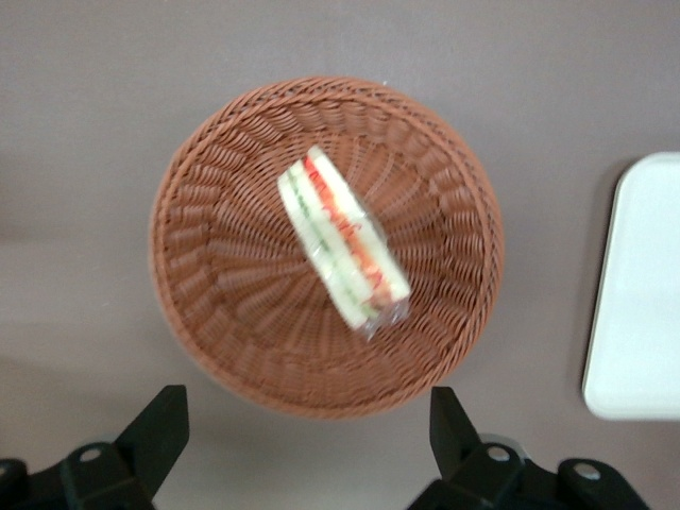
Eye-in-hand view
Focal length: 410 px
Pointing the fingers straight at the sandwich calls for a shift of 1 centimetre to the right and 5 centimetres up.
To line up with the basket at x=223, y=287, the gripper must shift left.
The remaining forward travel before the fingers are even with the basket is 23 centimetres.
